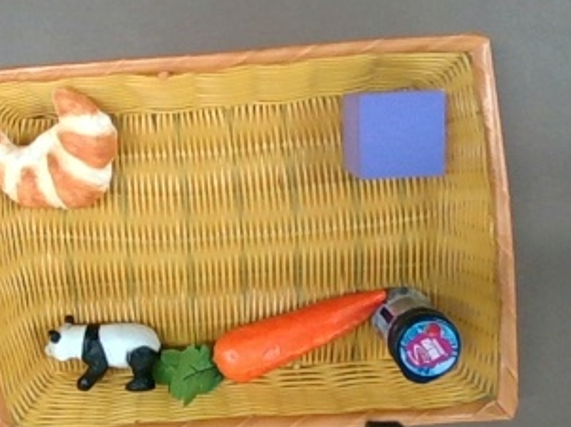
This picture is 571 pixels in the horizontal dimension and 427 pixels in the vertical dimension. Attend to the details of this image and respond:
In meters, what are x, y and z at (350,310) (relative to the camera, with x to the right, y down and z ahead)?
(0.049, 0.075, 0.586)

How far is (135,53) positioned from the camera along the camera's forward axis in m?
0.571

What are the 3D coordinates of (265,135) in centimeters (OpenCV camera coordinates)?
(-1.7, -6.3, 58.4)

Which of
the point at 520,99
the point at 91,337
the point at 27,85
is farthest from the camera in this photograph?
the point at 520,99

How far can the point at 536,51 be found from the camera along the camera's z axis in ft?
1.977

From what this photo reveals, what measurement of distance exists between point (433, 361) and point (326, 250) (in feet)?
0.404

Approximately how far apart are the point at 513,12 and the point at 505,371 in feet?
0.908

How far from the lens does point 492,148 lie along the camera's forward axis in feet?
1.770

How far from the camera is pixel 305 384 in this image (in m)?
0.595

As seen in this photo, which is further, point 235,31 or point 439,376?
point 235,31

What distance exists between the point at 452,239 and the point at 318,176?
11.4 centimetres

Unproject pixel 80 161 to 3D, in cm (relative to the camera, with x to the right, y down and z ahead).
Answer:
(-15.1, -3.8, 52.5)

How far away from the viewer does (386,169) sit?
0.533 meters

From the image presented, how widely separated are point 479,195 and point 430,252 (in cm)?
6.9

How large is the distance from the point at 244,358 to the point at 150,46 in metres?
0.256

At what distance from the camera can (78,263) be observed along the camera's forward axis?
1.913 ft

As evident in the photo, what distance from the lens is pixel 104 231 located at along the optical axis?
58.2 cm

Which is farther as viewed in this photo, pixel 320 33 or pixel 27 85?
pixel 320 33

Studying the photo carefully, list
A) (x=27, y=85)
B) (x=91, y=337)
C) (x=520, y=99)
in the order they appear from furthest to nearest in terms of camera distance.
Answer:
(x=520, y=99)
(x=91, y=337)
(x=27, y=85)

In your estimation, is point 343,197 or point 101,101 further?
point 343,197

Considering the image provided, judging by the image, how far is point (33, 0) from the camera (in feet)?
1.827

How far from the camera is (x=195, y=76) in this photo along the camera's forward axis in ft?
1.739

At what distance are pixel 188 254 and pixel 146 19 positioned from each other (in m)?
0.190
